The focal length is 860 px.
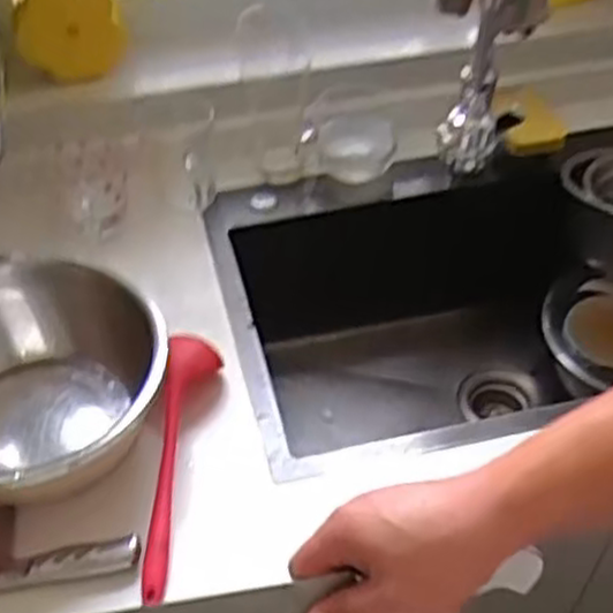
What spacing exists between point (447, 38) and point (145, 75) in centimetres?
45.3

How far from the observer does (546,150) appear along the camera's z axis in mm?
1190

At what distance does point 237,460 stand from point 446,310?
19.64 inches

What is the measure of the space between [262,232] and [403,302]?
239mm

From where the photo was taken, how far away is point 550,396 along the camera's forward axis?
1205mm

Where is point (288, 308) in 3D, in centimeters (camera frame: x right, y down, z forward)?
(-2.4, 0.6, 122.2)

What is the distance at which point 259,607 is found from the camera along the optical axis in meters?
0.499

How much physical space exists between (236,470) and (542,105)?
748 millimetres

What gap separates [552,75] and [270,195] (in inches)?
17.59

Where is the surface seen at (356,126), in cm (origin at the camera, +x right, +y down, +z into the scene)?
(6.5, -22.2, 115.3)

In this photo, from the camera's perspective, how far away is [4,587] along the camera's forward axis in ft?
2.383

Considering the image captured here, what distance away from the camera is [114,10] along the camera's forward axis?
1.130 m

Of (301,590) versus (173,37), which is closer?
(301,590)

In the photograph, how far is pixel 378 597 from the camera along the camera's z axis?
456mm

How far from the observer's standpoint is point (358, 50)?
1317mm

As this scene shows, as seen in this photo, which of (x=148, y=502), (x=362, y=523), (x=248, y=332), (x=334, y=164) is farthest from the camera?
(x=334, y=164)

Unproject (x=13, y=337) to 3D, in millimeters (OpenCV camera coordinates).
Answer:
(-288, 32, 863)

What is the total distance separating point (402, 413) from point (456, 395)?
0.089 meters

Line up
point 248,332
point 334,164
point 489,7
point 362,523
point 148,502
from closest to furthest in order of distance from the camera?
point 362,523
point 148,502
point 489,7
point 248,332
point 334,164

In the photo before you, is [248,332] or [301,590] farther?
[248,332]

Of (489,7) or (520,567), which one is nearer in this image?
(520,567)

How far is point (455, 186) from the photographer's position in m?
1.192

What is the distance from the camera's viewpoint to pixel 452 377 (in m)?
1.227
